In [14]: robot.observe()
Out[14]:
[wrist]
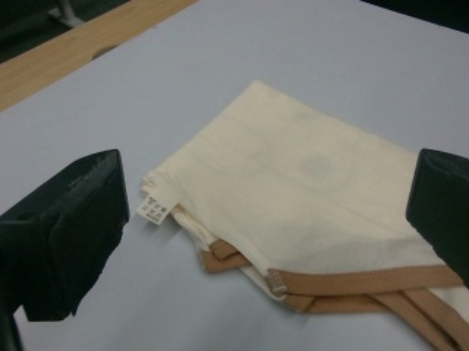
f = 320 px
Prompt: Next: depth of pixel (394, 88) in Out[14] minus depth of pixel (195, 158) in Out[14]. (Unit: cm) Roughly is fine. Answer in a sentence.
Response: I'd say 5 cm.

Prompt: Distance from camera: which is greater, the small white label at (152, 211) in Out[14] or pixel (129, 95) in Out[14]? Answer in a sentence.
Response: Pixel (129, 95) in Out[14], it's more distant.

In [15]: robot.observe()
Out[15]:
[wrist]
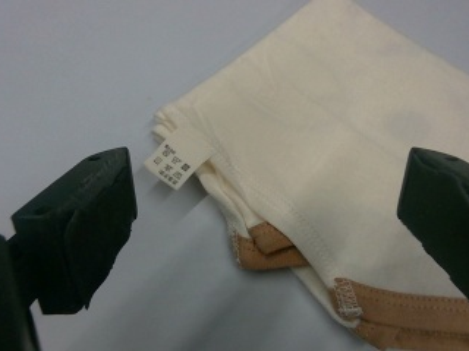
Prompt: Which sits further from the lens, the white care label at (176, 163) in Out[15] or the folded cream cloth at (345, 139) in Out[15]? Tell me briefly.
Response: Farther: the folded cream cloth

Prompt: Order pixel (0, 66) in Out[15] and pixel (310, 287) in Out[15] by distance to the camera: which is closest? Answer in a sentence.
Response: It looks like pixel (310, 287) in Out[15] is nearer.

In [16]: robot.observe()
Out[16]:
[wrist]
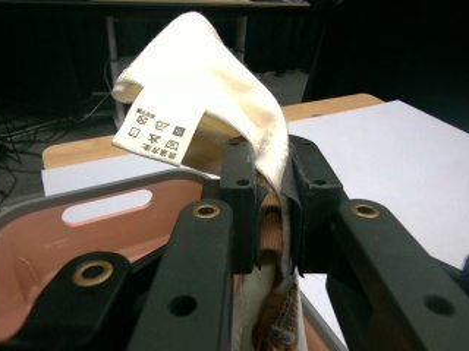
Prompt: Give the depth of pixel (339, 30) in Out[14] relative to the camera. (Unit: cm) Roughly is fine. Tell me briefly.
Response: Depth: 34 cm.

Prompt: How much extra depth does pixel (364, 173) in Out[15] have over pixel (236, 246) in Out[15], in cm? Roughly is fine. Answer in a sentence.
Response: Depth difference is 2 cm.

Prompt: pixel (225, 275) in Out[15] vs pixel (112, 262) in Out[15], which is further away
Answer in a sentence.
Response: The farther one is pixel (225, 275) in Out[15].

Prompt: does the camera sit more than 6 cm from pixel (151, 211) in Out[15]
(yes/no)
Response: yes

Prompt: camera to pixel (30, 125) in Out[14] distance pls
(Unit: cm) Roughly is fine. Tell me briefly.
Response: Around 26 cm.

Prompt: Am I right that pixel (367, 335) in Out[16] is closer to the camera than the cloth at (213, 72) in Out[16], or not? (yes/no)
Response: yes

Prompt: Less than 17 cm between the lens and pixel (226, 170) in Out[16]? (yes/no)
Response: yes

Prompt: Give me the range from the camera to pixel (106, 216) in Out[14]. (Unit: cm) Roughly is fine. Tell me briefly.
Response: Looks like 8 cm.

